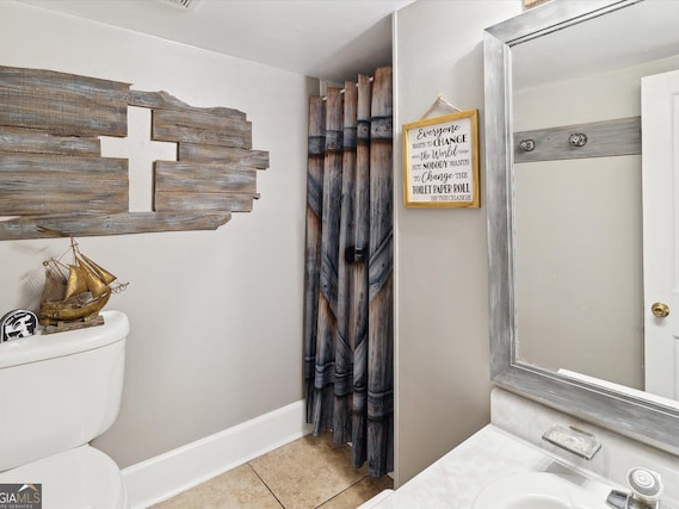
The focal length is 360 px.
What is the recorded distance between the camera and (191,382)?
1.88m

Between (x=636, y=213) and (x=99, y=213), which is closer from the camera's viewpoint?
(x=636, y=213)

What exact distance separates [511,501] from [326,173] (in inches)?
67.0

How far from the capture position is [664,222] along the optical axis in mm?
816

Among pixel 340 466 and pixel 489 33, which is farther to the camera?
pixel 340 466

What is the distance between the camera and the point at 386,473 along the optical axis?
1.86 meters

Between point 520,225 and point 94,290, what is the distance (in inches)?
62.9

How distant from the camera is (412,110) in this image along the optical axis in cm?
140

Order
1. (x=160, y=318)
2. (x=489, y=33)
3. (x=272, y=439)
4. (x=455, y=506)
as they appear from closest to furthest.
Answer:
(x=455, y=506) → (x=489, y=33) → (x=160, y=318) → (x=272, y=439)

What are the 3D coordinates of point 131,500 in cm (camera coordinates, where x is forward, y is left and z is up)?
(172, 98, -116)

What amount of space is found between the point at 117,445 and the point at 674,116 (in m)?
2.32

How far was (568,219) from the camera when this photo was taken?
973 millimetres

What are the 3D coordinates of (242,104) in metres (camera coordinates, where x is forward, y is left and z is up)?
(1.97, 0.53, 0.82)

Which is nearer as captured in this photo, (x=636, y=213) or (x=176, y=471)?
(x=636, y=213)

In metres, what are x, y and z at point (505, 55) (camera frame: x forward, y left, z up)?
(1.07, -0.50, 0.60)

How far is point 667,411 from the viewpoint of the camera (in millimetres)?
809

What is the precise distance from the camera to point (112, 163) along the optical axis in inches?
63.7

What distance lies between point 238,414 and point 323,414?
0.51 m

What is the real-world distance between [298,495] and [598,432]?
1.43m

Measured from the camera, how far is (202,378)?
6.29ft

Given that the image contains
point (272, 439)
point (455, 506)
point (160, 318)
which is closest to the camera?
point (455, 506)

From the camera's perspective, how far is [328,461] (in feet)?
6.63

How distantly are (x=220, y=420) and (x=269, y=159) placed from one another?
1.48m
